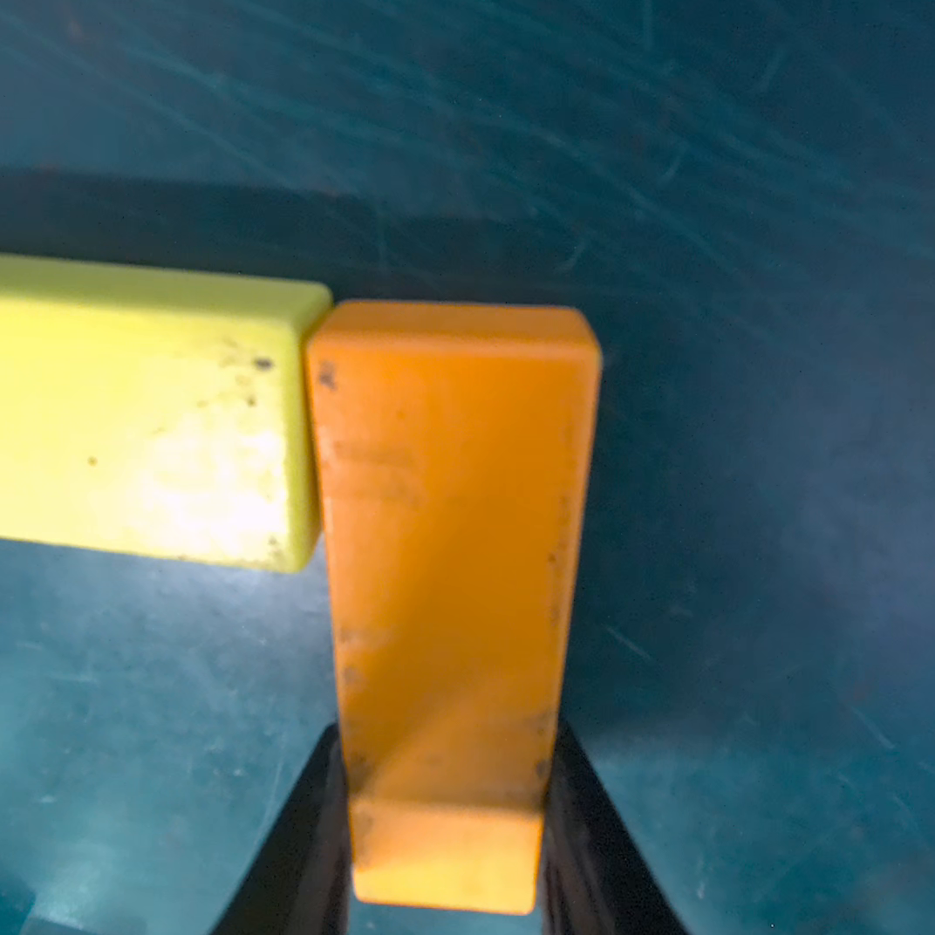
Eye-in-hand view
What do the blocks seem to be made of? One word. Plastic
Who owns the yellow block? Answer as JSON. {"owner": null, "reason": "The photo can't show who owns it."}
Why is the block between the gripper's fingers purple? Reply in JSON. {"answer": "The block between the fingers is orange, not purple."}
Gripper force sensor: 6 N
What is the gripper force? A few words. It reads 6 N.
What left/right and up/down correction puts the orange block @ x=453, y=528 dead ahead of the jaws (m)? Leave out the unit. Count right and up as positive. 0.002, 0.051
